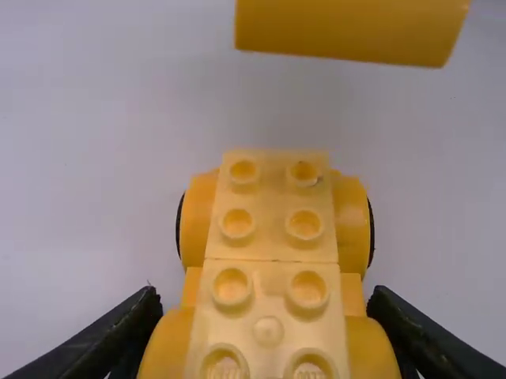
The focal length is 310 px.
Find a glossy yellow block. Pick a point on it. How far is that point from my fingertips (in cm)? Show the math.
Where the fingertips would meet: pixel (261, 304), depth ≈ 9.5 cm
Glossy yellow block: pixel (398, 31), depth ≈ 4.2 cm
Forward = object depth - fingertip depth = 4.2 - 9.5 = -5.3 cm
Right of the fingertips ≈ 1.9 cm
Down from the fingertips ≈ -5.7 cm
Distance = √(forward² + right² + down²) = √((-5.3)² + 1.9² + (-5.7)²) = 8.0 cm
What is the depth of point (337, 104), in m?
0.171
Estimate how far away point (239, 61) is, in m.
0.203
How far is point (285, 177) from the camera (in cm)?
8.6
